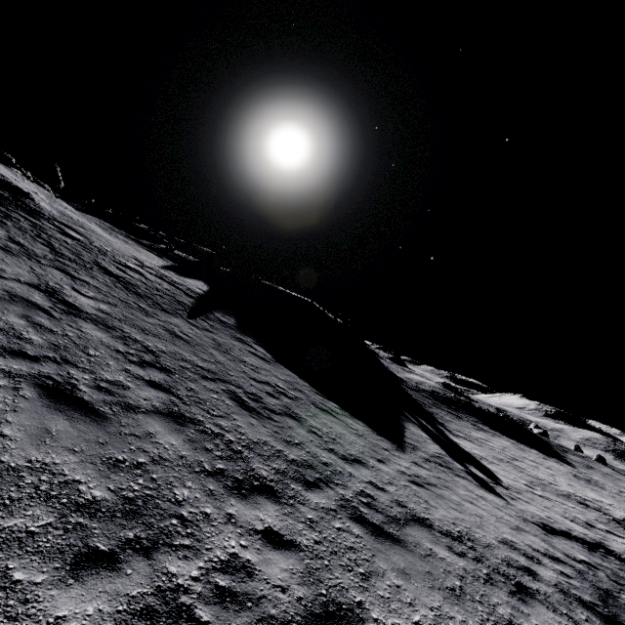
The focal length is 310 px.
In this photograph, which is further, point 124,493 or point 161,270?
point 161,270

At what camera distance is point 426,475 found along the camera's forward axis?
10.6 m

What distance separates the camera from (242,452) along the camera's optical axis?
6219 millimetres

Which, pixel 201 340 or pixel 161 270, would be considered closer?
pixel 201 340

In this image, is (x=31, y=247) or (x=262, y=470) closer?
(x=262, y=470)

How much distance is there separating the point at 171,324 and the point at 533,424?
9392cm

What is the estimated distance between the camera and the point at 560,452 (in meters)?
42.7

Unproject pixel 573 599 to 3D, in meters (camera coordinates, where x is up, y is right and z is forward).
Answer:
(-6.47, 5.90, 7.05)

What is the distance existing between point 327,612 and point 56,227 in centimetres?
2143

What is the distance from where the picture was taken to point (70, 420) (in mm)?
4648

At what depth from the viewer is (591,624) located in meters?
6.36

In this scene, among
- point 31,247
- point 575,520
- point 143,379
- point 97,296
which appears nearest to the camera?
point 143,379

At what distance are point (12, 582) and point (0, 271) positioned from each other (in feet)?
28.3

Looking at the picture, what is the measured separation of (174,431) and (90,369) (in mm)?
2184

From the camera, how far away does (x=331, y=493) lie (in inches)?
255

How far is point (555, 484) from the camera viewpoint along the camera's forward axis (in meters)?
20.6

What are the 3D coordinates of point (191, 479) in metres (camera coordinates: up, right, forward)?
(-2.57, -1.85, 4.80)

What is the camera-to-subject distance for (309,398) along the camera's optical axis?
12.2 metres

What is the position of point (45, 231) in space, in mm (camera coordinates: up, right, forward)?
(3823, -12673, 14828)

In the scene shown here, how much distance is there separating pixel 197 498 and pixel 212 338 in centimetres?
894

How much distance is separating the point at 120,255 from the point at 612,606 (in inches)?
991

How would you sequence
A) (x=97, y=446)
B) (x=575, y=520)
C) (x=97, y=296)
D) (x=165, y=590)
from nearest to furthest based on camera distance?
(x=165, y=590), (x=97, y=446), (x=97, y=296), (x=575, y=520)

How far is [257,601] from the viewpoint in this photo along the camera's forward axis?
11.5 ft
